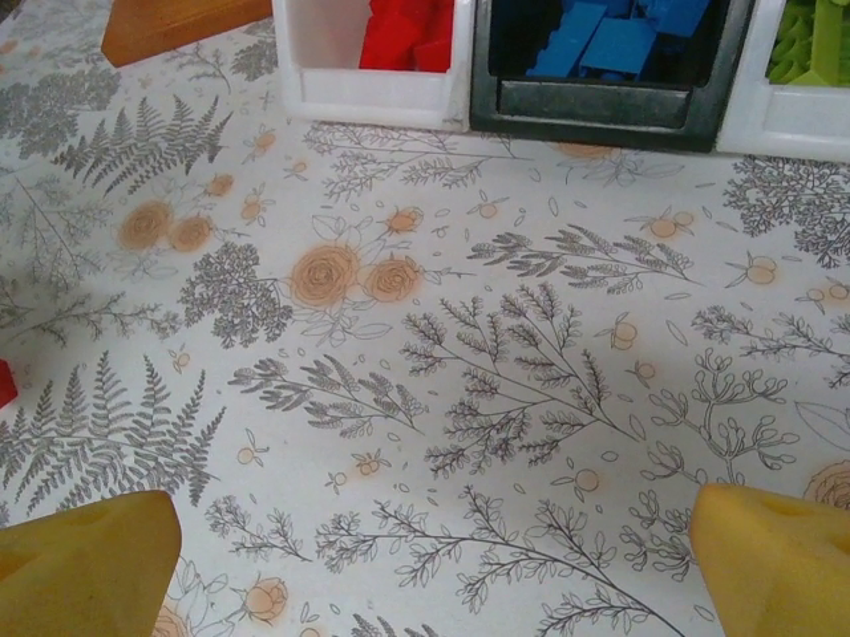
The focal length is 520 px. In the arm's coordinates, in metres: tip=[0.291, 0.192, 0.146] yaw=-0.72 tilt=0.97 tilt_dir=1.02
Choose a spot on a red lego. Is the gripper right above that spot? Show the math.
Red lego: pixel (7, 384)
Going straight down, the gripper lands at: (513, 565)
Error right in the image ≈ -0.287 m
Error up in the image ≈ 0.103 m
Image right, in the arm's axes = (cos(yaw), sin(yaw)) = (cos(-0.72), sin(-0.72)) = (0.752, -0.659)
Image up, in the arm's axes = (-sin(yaw), cos(yaw)) = (0.659, 0.752)
Move = error right × image right + error up × image up = -0.287 × (0.752, -0.659) + 0.103 × (0.659, 0.752) = (-0.148, 0.267) m
Target = tip + move = (0.291, 0.192) + (-0.148, 0.267) = (0.143, 0.459) m
Distance to move = √((-0.148)² + 0.267²) = 0.305 m
Lined up (within 0.02 m)? 0.305 ≥ 0.02, so no
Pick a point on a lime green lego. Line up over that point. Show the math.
Lime green lego: pixel (810, 56)
Going straight down, the gripper lands at: (513, 565)
Error right in the image ≈ 0.165 m
Error up in the image ≈ 0.212 m
Image right, in the arm's axes = (cos(yaw), sin(yaw)) = (cos(-0.72), sin(-0.72)) = (0.752, -0.659)
Image up, in the arm's axes = (-sin(yaw), cos(yaw)) = (0.659, 0.752)
Move = error right × image right + error up × image up = 0.165 × (0.752, -0.659) + 0.212 × (0.659, 0.752) = (0.264, 0.051) m
Target = tip + move = (0.291, 0.192) + (0.264, 0.051) = (0.555, 0.243) m
Distance to move = √(0.264² + 0.051²) = 0.269 m
Lined up to begin with (within 0.02 m)? 0.269 ≥ 0.02, so no
